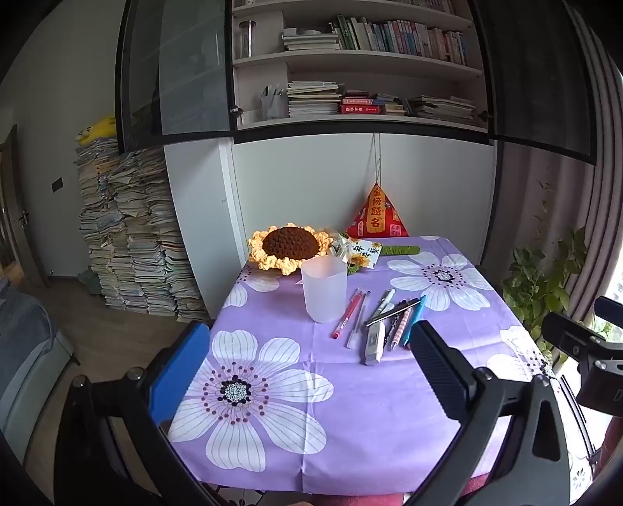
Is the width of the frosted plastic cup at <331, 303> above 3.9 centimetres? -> yep
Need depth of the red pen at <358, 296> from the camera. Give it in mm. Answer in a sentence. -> The range from the camera to the red pen at <358, 296> is 453 millimetres.
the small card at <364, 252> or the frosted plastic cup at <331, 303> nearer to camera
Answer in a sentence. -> Of the two, the small card at <364, 252> and the frosted plastic cup at <331, 303>, the one nearest the camera is the frosted plastic cup.
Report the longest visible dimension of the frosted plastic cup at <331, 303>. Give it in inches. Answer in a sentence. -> Measured along its longest side, the frosted plastic cup at <331, 303> is about 4.4 inches.
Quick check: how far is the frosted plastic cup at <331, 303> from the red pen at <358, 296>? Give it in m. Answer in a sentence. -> The vector from the frosted plastic cup at <331, 303> to the red pen at <358, 296> has a length of 0.090 metres.
